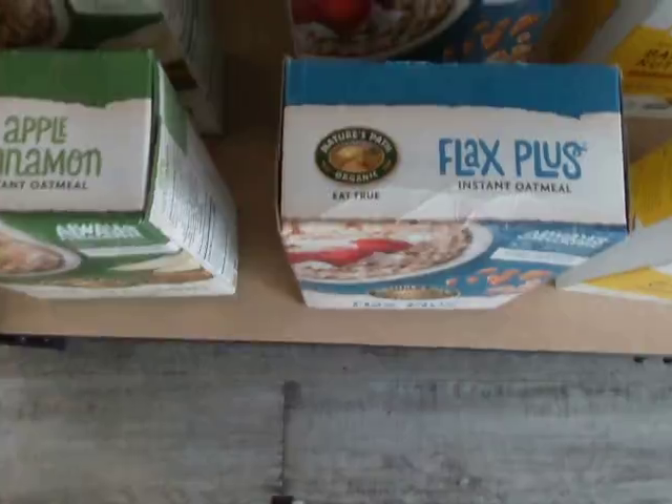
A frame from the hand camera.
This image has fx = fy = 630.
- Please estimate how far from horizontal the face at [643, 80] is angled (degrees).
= 86
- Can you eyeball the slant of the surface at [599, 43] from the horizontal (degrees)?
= 89
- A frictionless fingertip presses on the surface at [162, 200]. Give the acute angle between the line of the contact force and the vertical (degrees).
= 90
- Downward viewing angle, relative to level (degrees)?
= 82
